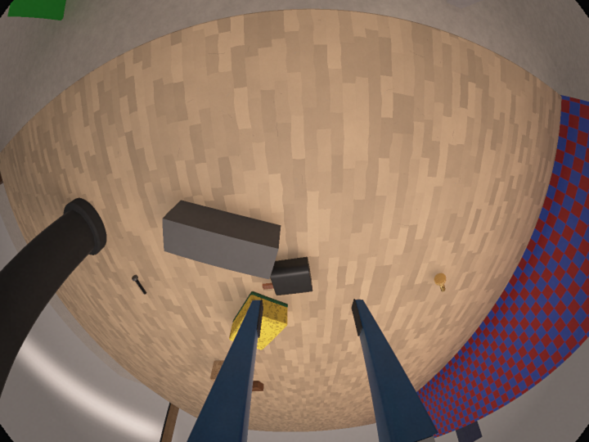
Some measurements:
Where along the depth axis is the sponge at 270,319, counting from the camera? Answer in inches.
About 10 inches.
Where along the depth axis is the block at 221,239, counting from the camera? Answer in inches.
About 8 inches.
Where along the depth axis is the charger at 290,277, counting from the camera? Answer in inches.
About 9 inches.
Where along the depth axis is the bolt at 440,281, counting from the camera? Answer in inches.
About 10 inches.
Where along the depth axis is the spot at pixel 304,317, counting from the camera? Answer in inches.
About 12 inches.
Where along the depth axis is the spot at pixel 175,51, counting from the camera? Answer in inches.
About 6 inches.
